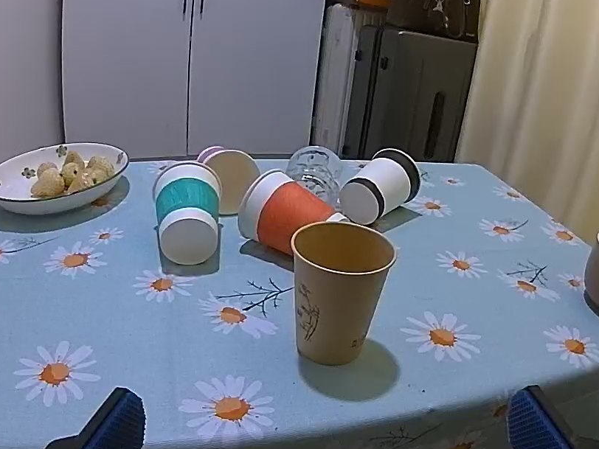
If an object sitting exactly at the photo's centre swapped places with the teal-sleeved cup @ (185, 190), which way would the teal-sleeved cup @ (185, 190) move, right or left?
Right
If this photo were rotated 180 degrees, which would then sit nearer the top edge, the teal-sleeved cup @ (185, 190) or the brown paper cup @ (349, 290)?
The brown paper cup
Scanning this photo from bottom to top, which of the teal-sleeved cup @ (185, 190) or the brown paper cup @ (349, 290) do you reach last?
The teal-sleeved cup
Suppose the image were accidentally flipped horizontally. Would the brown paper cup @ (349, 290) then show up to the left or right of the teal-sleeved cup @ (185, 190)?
Left
